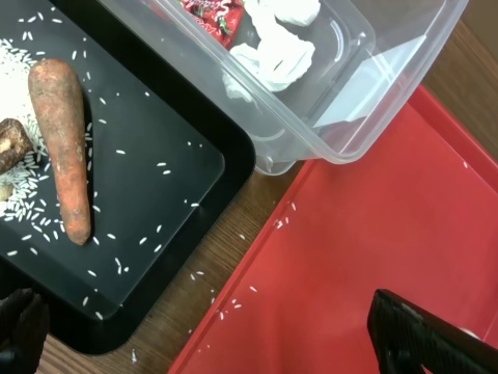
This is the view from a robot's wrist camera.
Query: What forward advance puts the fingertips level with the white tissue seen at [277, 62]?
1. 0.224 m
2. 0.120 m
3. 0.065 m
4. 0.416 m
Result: 1. 0.224 m
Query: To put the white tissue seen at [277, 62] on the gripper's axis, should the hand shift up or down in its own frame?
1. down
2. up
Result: 2. up
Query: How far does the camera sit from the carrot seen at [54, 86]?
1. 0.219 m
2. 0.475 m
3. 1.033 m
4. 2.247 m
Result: 1. 0.219 m
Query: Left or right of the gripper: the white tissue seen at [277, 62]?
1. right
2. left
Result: 1. right
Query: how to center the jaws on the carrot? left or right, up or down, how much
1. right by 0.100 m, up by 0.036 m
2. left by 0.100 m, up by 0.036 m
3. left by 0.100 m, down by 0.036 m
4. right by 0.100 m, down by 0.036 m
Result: 2. left by 0.100 m, up by 0.036 m
